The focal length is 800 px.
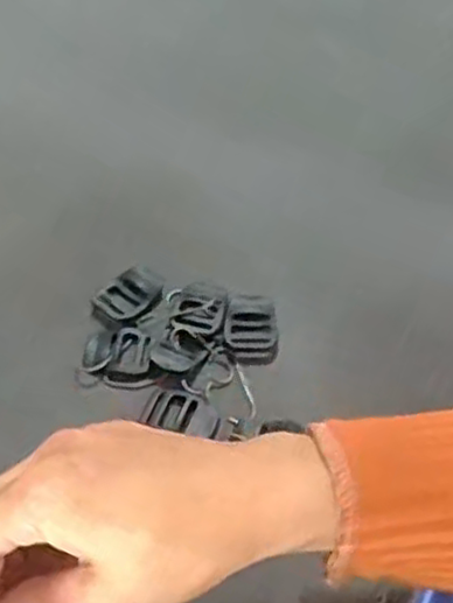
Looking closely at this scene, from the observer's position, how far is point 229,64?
717 millimetres

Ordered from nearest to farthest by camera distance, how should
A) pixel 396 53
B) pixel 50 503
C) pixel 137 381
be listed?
pixel 50 503
pixel 137 381
pixel 396 53

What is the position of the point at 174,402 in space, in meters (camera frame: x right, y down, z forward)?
(-0.027, 0.054, 0.420)

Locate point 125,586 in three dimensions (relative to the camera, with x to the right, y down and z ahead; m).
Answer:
(-0.033, 0.095, 0.262)

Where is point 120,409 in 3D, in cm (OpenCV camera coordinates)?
(-5.6, 5.8, 42.3)

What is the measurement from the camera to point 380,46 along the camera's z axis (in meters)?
0.64

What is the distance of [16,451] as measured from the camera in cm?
40.7

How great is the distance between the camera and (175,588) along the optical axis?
0.26m

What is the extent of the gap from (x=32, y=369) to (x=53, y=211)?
0.11 metres

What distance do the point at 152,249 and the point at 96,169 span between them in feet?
0.22

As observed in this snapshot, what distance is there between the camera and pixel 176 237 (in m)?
0.48

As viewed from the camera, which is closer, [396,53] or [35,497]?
[35,497]

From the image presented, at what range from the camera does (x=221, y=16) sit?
694 millimetres

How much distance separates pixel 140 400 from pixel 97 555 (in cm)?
16.5

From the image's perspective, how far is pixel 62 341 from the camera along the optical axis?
447 mm

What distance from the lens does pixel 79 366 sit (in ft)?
1.44

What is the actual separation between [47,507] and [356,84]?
19.09 inches

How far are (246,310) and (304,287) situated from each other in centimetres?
4.0

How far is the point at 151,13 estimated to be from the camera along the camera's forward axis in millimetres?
721

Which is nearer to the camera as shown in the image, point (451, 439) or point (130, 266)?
point (451, 439)

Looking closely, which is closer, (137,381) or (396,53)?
(137,381)

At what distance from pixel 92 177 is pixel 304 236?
137 millimetres

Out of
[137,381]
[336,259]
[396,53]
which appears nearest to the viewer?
[137,381]
